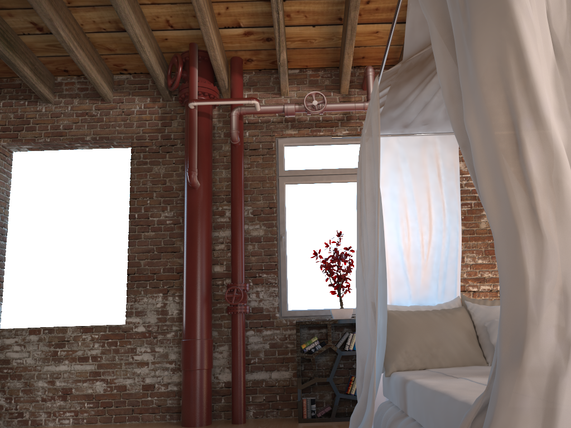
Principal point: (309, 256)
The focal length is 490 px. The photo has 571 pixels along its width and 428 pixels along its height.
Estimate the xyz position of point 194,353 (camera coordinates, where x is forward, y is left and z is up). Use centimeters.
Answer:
(417, 98, -82)

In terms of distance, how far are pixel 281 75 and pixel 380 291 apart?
272 centimetres

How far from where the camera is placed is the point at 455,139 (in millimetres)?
3476

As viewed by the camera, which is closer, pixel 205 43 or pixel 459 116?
pixel 459 116

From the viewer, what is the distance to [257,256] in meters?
4.64

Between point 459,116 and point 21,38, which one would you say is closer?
point 459,116

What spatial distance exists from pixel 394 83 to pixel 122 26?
105 inches

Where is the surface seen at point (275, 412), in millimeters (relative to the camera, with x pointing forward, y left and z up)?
(4404, 306, -1394)

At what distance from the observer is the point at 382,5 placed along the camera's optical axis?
4.11 meters

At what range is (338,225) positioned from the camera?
478 centimetres

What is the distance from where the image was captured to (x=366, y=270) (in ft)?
10.0

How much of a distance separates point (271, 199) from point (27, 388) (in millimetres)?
2801

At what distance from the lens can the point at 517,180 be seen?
3.74ft

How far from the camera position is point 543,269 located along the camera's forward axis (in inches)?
42.7

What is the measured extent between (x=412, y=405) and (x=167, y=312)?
2933mm

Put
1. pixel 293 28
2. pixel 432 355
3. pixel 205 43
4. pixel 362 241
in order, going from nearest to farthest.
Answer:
pixel 432 355 < pixel 362 241 < pixel 205 43 < pixel 293 28

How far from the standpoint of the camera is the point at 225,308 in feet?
15.0

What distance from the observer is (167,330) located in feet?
14.8

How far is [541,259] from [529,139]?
0.90 ft

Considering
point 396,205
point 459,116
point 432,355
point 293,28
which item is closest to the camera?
point 459,116

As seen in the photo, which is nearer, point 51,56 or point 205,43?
point 205,43

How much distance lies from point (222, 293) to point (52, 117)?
2468 mm

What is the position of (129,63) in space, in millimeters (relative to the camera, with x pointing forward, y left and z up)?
(4764, 1755, 1868)
